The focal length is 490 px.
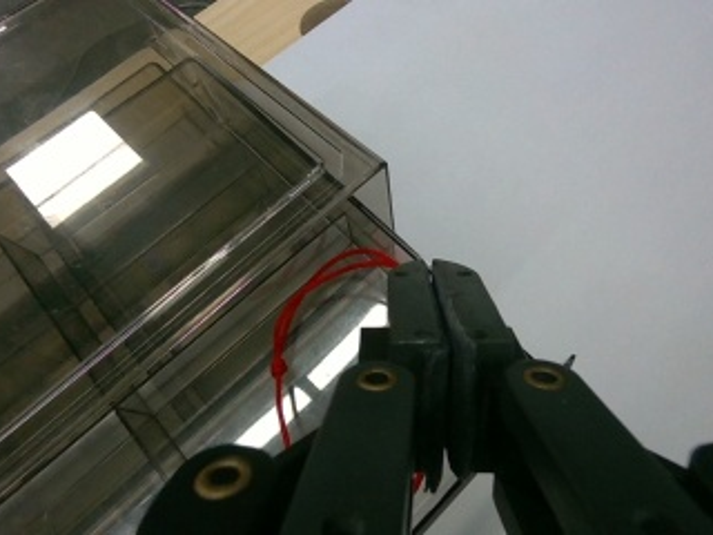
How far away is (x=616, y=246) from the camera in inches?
8.65

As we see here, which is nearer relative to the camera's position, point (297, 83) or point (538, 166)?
point (538, 166)

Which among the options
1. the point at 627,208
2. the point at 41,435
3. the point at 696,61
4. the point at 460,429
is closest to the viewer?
the point at 460,429

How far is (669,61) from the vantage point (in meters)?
0.266

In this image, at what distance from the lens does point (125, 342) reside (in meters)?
0.105

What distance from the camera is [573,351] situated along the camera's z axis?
20.1cm

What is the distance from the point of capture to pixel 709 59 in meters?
0.264

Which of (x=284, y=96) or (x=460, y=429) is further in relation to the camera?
(x=284, y=96)

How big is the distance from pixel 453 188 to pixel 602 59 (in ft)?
0.422

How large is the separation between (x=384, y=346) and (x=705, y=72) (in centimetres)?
28.9

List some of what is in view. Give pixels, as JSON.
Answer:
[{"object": "box", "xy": [141, 224]}]

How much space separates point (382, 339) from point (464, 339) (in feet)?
0.050

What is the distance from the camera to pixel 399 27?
304 mm

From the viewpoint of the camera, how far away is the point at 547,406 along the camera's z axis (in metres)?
0.062

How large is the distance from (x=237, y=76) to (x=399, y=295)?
84mm

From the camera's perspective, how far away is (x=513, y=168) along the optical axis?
246mm

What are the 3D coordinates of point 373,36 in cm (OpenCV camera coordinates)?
(1.1, -14.5, 30.3)

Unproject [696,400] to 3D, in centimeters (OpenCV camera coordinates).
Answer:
(13.8, 5.4, 18.6)
